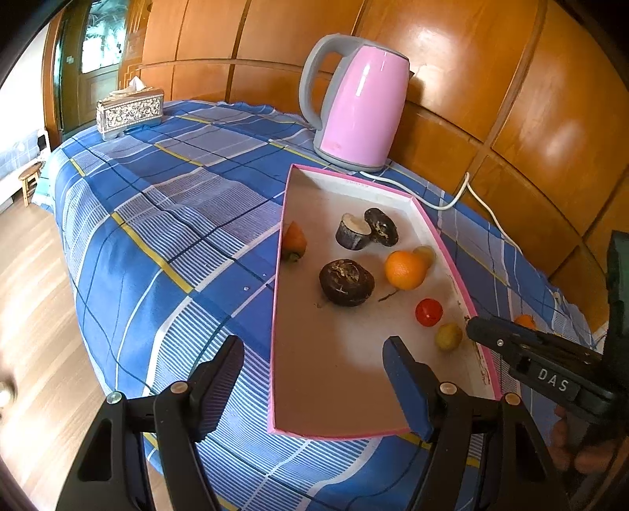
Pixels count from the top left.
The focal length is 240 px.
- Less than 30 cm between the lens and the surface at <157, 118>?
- No
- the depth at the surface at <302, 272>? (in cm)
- Roughly 21.1 cm.
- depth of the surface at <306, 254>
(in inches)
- The depth is 8.9 in.
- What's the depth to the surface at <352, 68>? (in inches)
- Estimated at 10.8 in.
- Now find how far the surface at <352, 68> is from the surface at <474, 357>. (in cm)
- 42.4 cm or so.
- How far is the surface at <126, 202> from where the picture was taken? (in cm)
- It's roughly 21.8 cm from the lens.
